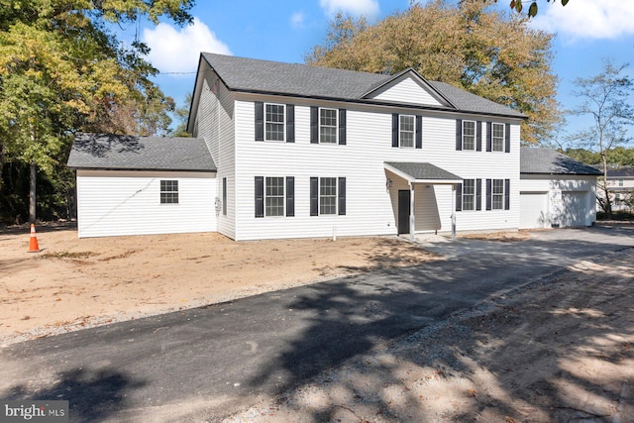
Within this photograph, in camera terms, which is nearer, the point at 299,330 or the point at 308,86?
the point at 299,330

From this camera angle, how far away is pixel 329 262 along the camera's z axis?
451 inches

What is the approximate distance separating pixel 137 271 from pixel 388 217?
1145 centimetres

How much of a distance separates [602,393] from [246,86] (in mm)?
14463

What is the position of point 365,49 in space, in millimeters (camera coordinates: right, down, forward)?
(3902, -13196, 30828)

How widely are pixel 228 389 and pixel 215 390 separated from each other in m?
0.13

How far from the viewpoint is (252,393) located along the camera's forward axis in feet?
12.9

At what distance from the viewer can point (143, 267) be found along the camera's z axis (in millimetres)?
10781

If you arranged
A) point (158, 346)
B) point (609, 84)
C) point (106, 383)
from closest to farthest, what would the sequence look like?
point (106, 383)
point (158, 346)
point (609, 84)

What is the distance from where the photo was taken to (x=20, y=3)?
635 inches

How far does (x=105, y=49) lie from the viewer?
67.6ft

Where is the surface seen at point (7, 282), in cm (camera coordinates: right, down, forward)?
(-721, 166, 884)

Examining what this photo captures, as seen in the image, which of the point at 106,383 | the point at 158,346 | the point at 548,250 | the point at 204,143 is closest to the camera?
the point at 106,383

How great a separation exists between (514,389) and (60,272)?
1063 centimetres

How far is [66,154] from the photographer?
1015 inches

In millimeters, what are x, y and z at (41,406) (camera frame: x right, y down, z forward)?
(-2722, 1925, 3744)

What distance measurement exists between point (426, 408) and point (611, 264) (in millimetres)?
10582

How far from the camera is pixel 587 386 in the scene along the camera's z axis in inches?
158

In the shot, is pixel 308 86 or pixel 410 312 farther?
pixel 308 86

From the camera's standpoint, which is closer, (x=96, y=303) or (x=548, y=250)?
(x=96, y=303)

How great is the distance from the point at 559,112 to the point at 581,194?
10054 mm

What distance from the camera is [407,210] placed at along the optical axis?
1856cm

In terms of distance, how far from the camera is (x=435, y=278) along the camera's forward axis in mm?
9352
